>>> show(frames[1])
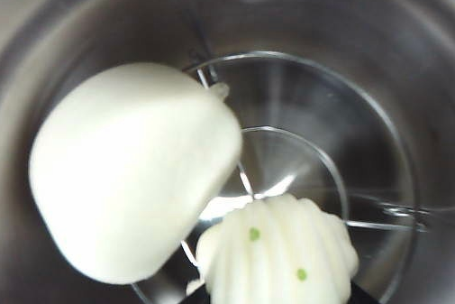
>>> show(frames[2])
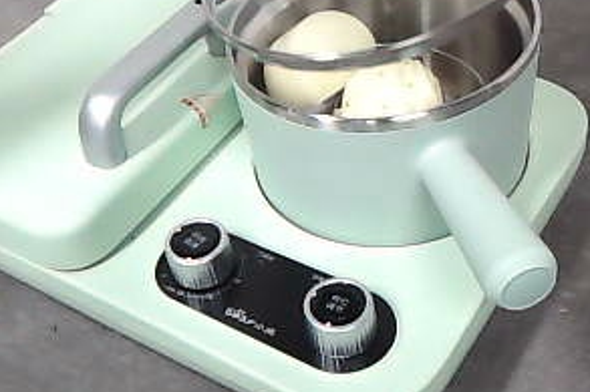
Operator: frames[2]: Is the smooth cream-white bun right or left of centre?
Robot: right
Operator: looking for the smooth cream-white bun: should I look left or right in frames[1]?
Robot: left
